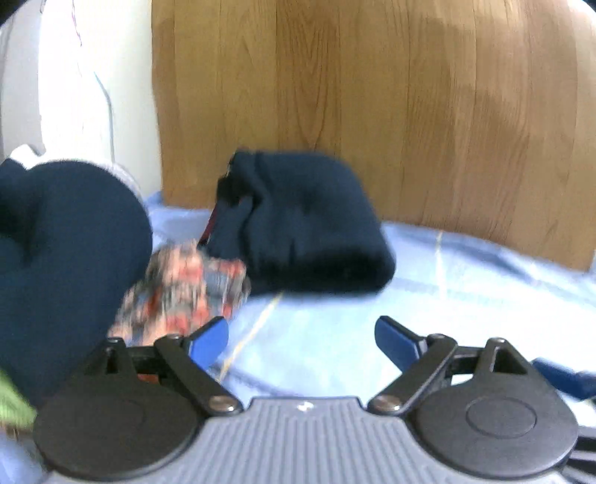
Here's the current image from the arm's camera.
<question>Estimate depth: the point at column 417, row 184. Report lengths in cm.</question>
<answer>35.0 centimetres from the camera.</answer>
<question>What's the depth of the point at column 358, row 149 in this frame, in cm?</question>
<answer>It's about 35.5 centimetres away.</answer>
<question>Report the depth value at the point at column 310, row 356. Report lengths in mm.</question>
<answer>The camera is 171 millimetres from the point at column 310, row 356.</answer>
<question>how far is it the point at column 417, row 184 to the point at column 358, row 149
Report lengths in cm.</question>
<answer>I get 9.4 centimetres.</answer>
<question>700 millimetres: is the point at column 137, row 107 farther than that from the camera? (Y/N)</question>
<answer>N</answer>
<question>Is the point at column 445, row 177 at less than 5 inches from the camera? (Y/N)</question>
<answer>N</answer>
